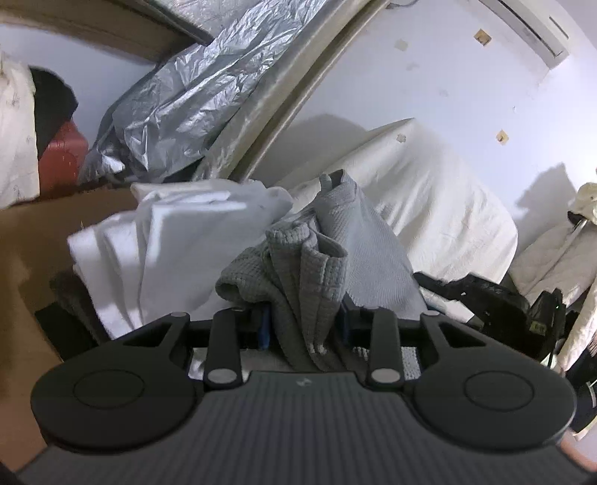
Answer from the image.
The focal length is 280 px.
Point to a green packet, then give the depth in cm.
no green packet in view
